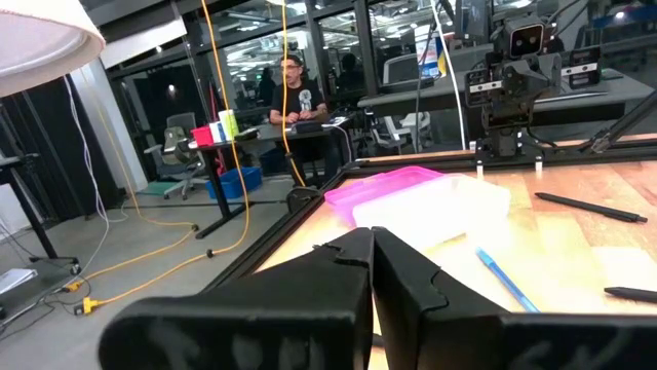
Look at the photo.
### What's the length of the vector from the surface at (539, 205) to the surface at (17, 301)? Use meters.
Around 3.191 meters

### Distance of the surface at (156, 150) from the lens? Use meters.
Around 4.206 meters

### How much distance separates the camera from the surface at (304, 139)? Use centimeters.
Around 215.0 centimeters

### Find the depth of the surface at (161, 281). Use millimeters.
Around 2176 millimeters

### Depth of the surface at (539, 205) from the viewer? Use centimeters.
Around 51.4 centimeters

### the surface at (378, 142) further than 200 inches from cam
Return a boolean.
False

